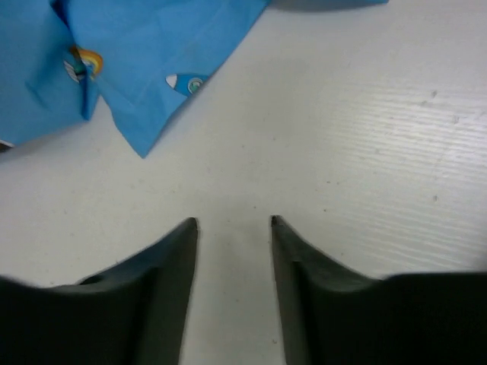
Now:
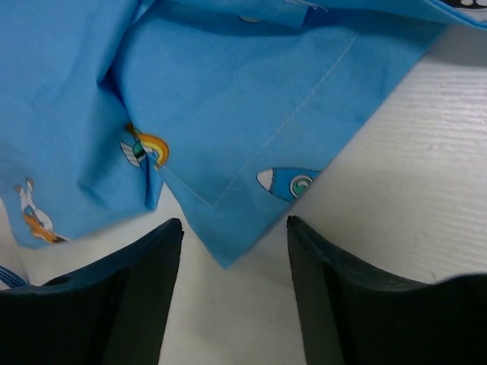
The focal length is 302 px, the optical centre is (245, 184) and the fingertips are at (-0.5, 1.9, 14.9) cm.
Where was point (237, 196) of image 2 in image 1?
[151, 94]
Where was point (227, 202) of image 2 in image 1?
[143, 100]
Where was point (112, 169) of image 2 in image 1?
[56, 80]
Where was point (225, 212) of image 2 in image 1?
[141, 108]
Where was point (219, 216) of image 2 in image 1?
[139, 113]
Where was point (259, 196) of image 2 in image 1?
[167, 93]
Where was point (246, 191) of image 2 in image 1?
[157, 89]
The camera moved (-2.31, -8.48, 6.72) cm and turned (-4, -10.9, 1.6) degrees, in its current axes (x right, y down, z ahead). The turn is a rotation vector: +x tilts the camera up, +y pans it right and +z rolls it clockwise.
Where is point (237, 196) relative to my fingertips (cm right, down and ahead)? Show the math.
In image 1: (151, 94)
Lens distortion: small
Without the rotation = (151, 94) rotated by (4, 10.9, -1.6) degrees = (207, 77)
Disparity in y = 77 - 196 = -119 px
Pixels from centre = 77 - 184 = -107 px
Depth = (focal length × move down - pixels from centre × move ahead) / disparity = (302 × (-8.48) - (-107) × 6.72) / (-119) = (-2560.96 - (-719.04)) / (-119) = -1841.92 / (-119) = 15.5 cm
Right of the camera = (x - centre x) × depth / focal length = (237 - 245) × 15.5 / 302 = -0.4 cm
Down from the camera = (y - centre y) × depth / focal length = (196 - 184) × 15.5 / 302 = 0.6 cm
From the fingertips = (right, down, depth) - fingertips = (-0.4, 0.6, 15.5) - (-0.5, 1.9, 14.9) = (0.1, -1.3, 0.6) cm
Is that point where the fingertips would close? maybe
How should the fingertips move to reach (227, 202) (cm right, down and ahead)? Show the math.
In image 1: (143, 100)
Lens distortion: small
Without the rotation = (143, 100) rotated by (4, 10.9, -1.6) degrees = (200, 83)
Disparity in y = 83 - 202 = -119 px
Pixels from centre = 83 - 184 = -101 px
Depth = (focal length × move down - pixels from centre × move ahead) / disparity = (302 × (-8.48) - (-101) × 6.72) / (-119) = (-2560.96 - (-678.72)) / (-119) = -1882.24 / (-119) = 15.8 cm
Right of the camera = (x - centre x) × depth / focal length = (227 - 245) × 15.8 / 302 = -0.9 cm
Down from the camera = (y - centre y) × depth / focal length = (202 - 184) × 15.8 / 302 = 0.9 cm
From the fingertips = (right, down, depth) - fingertips = (-0.9, 0.9, 15.8) - (-0.5, 1.9, 14.9) = (-0.4, -1.0, 0.9) cm
Is that point where the fingertips would close? maybe
